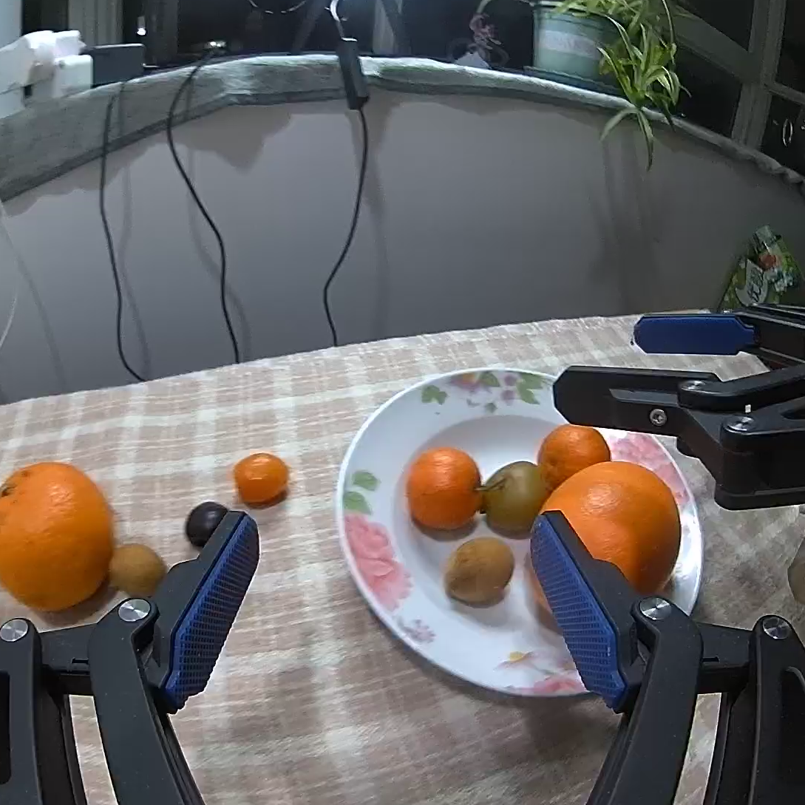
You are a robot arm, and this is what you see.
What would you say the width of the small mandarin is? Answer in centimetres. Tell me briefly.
Measured across, the small mandarin comes to 2.8 cm.
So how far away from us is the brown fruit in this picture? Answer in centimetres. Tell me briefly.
The distance between the lens and the brown fruit is 16.6 cm.
